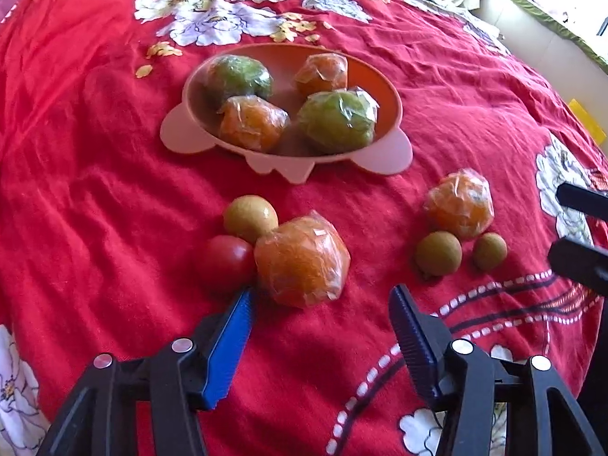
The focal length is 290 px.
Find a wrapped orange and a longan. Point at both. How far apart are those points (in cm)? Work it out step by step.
Wrapped orange: pixel (302, 261), depth ≈ 11.0 cm
Longan: pixel (250, 218), depth ≈ 13.2 cm
Gap in the image plane ≈ 3.1 cm
Depth gap = 13.2 - 11.0 = 2.2 cm
Straight-line distance = √(gap in the image plane² + depth gap²) = √(3.1² + 2.2²) = 3.8 cm
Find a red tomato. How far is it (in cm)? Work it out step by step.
Position in the image: (228, 261)
Edges: (222, 234), (228, 295)
Size in the image = √((228 - 222)² + (295 - 234)²) = 61 px
True size ≈ 2.7 cm
Depth = focal length × true size / size in the image = 290 × 2.7 / 61 = 12.8 cm
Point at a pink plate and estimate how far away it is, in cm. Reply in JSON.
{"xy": [369, 75], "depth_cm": 20.8}
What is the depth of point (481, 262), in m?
0.153
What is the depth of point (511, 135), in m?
0.214
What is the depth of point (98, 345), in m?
0.085
